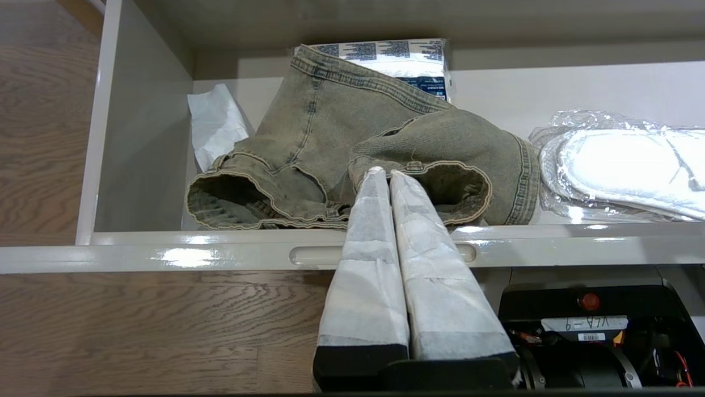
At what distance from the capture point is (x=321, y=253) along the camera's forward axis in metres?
0.28

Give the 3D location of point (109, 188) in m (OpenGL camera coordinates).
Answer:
(-0.228, 0.009, -0.349)

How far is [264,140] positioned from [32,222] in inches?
32.39

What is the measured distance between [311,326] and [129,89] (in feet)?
2.02

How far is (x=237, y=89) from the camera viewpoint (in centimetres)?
50.1

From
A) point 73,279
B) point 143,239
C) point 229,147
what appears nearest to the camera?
point 143,239

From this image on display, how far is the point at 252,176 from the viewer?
0.33m

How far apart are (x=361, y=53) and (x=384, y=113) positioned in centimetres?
9.1

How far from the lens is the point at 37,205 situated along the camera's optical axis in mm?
909

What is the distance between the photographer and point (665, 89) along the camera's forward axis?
48.4cm

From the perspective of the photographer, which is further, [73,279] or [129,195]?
[73,279]

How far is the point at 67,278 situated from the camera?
869 mm

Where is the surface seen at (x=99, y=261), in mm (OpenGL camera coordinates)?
(-207, -52, -303)

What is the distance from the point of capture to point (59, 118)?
957 mm

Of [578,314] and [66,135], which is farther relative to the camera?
[66,135]

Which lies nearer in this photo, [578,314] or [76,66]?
[578,314]

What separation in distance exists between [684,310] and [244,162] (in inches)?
26.71

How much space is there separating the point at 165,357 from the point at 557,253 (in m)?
0.85

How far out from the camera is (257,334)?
2.711ft

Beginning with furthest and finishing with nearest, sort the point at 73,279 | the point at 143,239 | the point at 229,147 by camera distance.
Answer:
the point at 73,279 → the point at 229,147 → the point at 143,239

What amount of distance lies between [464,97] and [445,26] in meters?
0.09

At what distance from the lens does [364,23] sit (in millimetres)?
457

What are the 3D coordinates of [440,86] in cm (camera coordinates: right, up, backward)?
(10.8, 13.7, -45.6)
